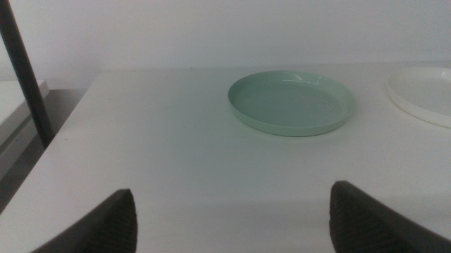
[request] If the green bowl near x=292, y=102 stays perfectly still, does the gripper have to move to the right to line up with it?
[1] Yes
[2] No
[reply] [1]
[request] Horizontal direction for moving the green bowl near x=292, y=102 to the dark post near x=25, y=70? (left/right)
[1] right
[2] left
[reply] [2]
